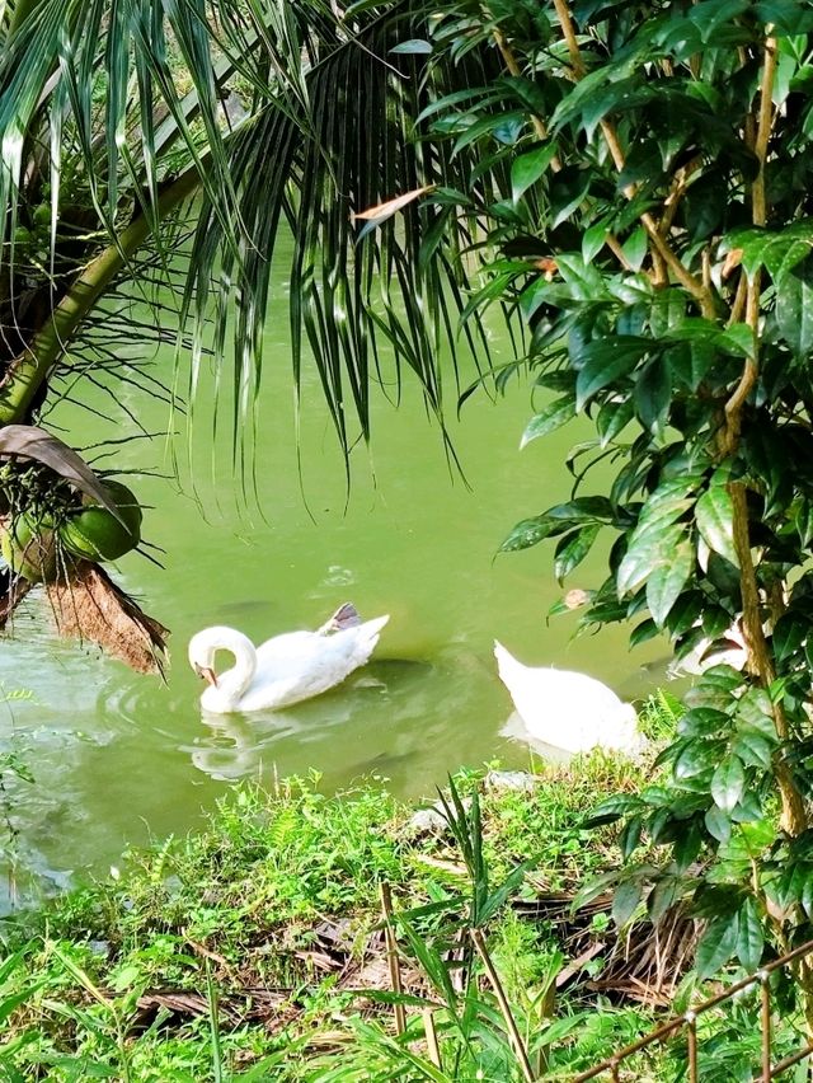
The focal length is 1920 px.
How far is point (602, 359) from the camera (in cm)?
350.5
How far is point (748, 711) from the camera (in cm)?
383.8
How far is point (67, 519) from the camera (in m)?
4.588
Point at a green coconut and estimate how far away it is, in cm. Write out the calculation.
Location: (104, 526)
Edge pixels: (67, 549), (139, 505)
Span in the image = sqrt((139 - 67)**2 + (549 - 505)**2) = 84 px
Physical span ~ 20.0 cm
Depth = focal length * physical span / span in the image = 1920 * 20.0 / 84 = 457.1 cm
